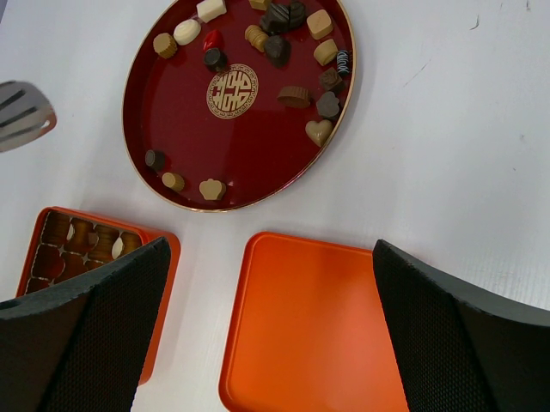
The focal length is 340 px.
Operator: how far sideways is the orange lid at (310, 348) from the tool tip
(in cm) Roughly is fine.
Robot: right 4
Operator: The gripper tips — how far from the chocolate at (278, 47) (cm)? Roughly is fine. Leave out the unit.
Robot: 29
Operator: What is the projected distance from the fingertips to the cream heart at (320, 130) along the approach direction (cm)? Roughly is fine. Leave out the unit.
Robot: 20
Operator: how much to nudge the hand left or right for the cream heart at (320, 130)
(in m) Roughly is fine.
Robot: right 0.05
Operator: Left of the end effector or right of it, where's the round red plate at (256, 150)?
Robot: left
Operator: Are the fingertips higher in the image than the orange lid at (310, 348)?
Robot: yes
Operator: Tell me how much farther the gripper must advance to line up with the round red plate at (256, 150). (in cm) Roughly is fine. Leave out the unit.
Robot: 21
